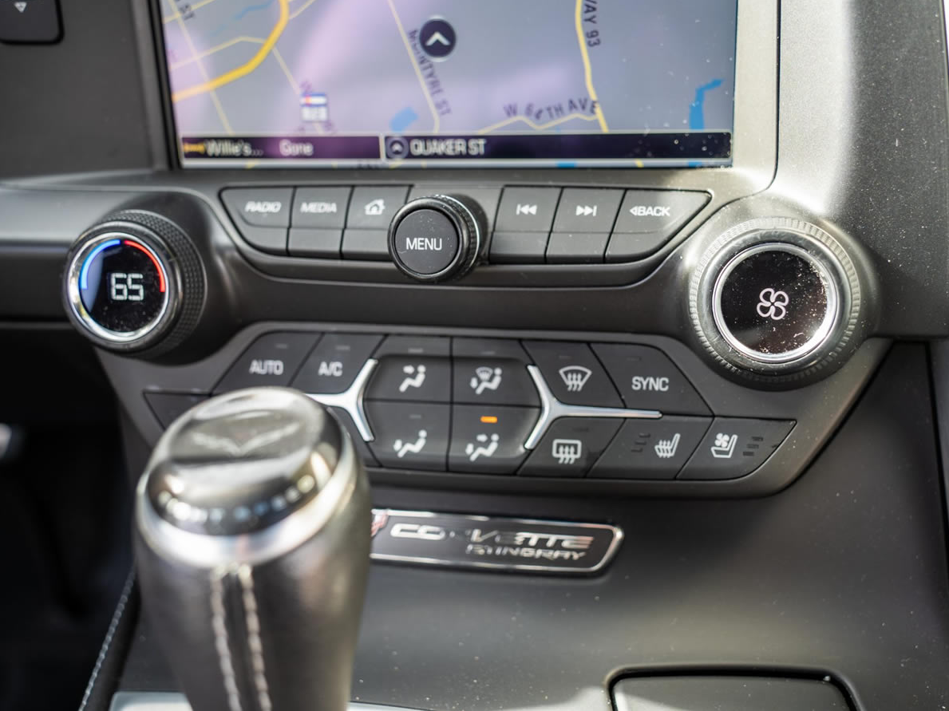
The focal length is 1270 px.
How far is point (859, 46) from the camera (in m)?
0.370
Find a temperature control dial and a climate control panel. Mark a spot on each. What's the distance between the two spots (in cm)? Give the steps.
Temperature control dial: at (776, 301), depth ≈ 36.3 cm
Climate control panel: at (504, 407), depth ≈ 40.5 cm
Offset in the image plane ≈ 8.4 cm
Depth offset = 40.5 - 36.3 = 4.2 cm
Total distance = √(offset in the image plane² + depth offset²) = √(8.4² + 4.2²) = 9.4 cm
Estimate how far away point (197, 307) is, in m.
0.402
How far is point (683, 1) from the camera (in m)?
0.385
